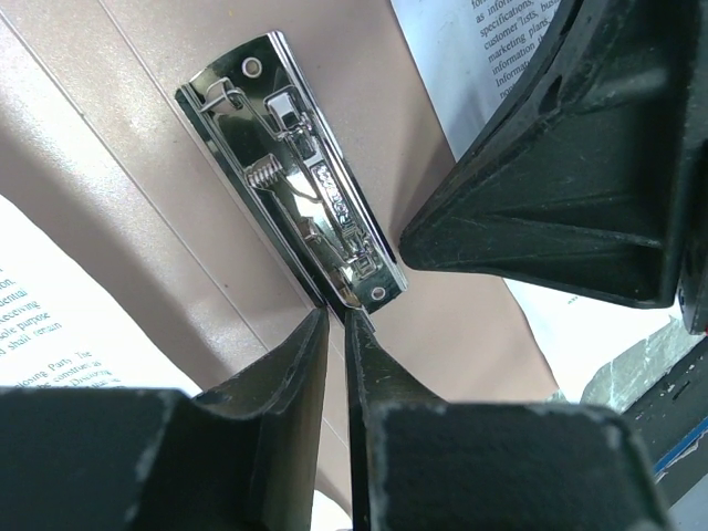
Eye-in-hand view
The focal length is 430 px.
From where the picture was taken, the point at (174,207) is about 0.129 metres away.
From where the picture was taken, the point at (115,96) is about 0.114 metres away.
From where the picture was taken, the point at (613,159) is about 0.096 metres away.
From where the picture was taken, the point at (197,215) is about 0.132 metres away.
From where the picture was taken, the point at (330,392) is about 0.175 metres away.
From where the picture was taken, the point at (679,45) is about 0.071 metres away.
